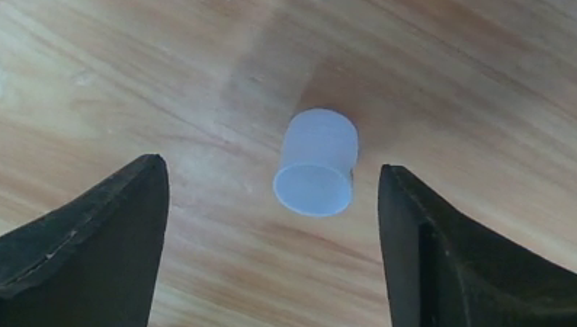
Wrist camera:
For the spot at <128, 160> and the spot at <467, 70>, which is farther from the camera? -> the spot at <128, 160>
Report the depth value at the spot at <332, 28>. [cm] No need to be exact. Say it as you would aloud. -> fifteen centimetres
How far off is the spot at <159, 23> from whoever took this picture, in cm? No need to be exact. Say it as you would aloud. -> fifteen centimetres
